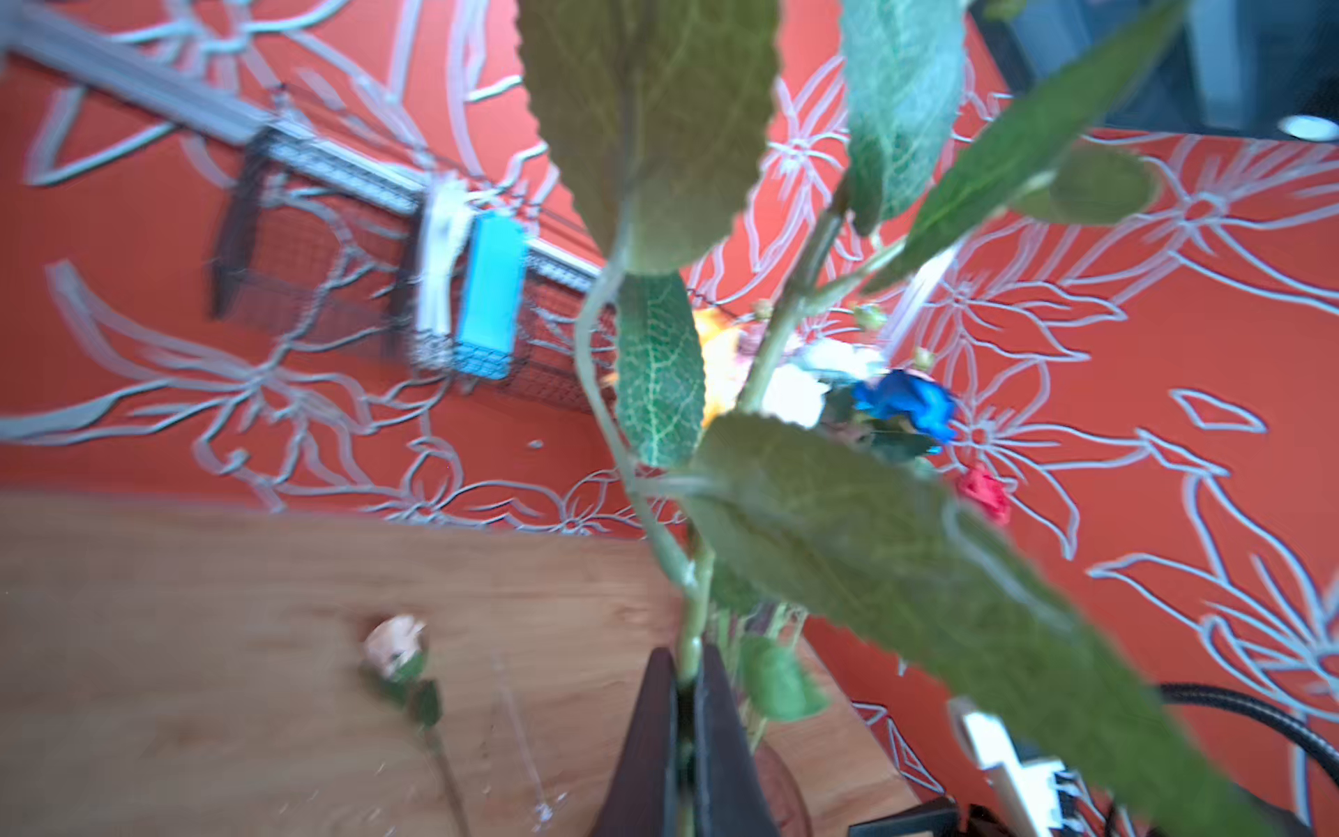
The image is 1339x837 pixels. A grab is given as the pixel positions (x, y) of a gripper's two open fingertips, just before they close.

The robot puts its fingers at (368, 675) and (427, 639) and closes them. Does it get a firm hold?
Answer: Yes

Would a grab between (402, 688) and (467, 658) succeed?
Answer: No

